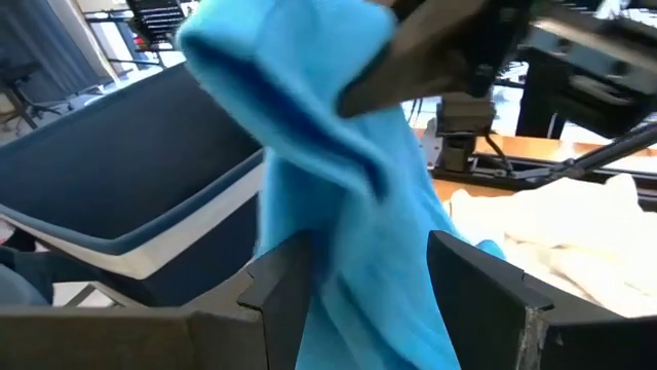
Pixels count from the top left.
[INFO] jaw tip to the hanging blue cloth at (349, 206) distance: 1.6 centimeters
